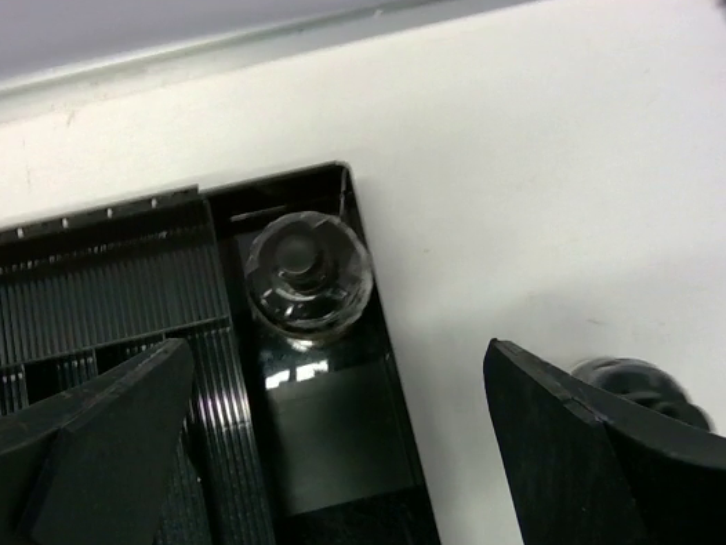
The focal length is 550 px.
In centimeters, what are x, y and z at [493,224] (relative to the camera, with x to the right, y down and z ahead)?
(9.0, -3.3, 38.1)

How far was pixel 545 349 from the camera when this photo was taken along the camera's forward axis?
14.38 inches

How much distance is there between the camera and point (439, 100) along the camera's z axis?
0.40 m

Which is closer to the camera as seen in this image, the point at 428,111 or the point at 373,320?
the point at 373,320

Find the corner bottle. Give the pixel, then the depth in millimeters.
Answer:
[305, 279], 230 millimeters

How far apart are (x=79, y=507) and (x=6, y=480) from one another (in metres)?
0.02

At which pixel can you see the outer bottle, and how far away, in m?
(632,381), 0.249 m

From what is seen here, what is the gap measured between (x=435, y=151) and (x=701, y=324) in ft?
0.71

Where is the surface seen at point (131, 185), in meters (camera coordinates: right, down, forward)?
(-0.161, -0.061, 0.370)

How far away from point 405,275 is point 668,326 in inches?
7.11

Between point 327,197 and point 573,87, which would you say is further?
point 573,87

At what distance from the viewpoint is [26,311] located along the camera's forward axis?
33.8 cm

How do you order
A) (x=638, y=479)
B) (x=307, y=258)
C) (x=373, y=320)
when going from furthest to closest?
(x=373, y=320), (x=307, y=258), (x=638, y=479)

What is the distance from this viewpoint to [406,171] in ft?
1.26

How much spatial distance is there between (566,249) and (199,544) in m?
0.30

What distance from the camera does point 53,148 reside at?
1.219 ft

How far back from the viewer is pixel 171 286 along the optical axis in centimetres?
34.6

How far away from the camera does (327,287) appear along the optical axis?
245mm

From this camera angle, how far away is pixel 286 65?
1.298ft
